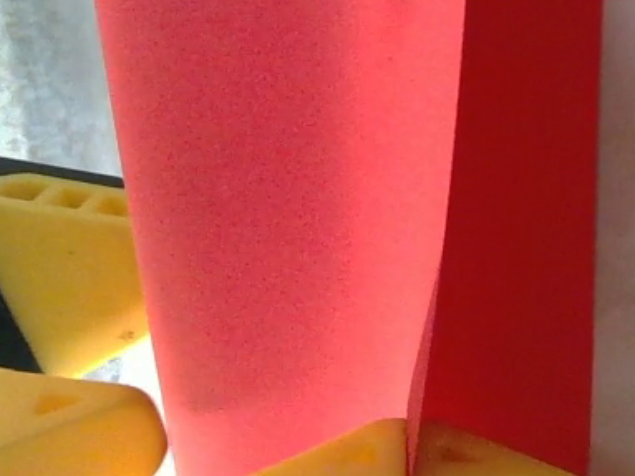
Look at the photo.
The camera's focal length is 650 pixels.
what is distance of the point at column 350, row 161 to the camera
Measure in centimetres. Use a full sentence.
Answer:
Relative to the camera, the point at column 350, row 161 sits at a depth of 9.6 cm.
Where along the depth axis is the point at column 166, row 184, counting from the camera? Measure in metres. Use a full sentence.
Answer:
Relative to the camera, the point at column 166, row 184 sits at a depth of 0.115 m.
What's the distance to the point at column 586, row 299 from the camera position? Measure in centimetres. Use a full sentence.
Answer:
Along the camera's viewing axis, the point at column 586, row 299 is 7.4 cm out.
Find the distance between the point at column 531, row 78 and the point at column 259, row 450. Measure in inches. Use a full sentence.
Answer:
The point at column 259, row 450 lies at a distance from the point at column 531, row 78 of about 3.4 in.
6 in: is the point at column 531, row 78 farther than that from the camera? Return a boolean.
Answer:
false
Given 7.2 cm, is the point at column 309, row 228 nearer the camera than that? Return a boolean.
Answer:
false
